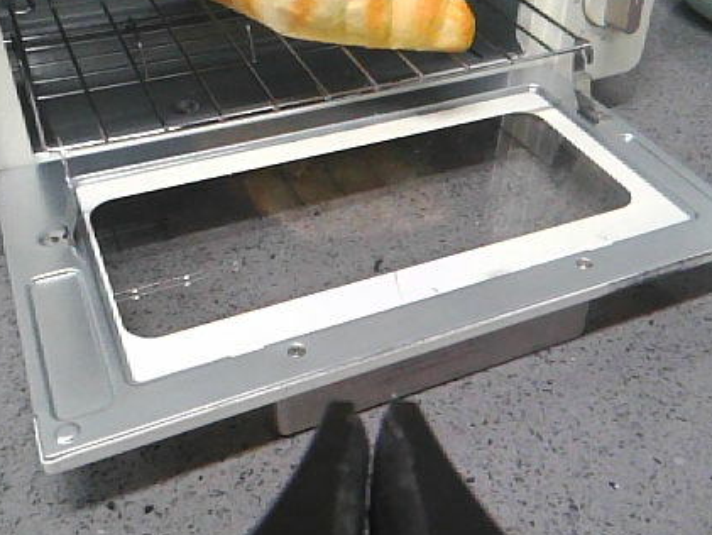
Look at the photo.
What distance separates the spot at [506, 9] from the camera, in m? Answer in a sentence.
The spot at [506, 9] has a depth from the camera of 0.453 m.
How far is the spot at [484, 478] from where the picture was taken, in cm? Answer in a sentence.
The distance from the camera to the spot at [484, 478] is 28.4 cm.
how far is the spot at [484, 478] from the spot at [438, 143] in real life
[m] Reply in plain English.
Straight-line distance, the spot at [438, 143] to the spot at [484, 478]: 0.221 m.
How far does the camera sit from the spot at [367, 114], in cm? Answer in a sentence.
Relative to the camera, the spot at [367, 114] sits at a depth of 41.0 cm.
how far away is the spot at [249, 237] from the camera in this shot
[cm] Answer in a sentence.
The camera sees the spot at [249, 237] at a depth of 39.1 cm.
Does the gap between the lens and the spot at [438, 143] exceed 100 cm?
no
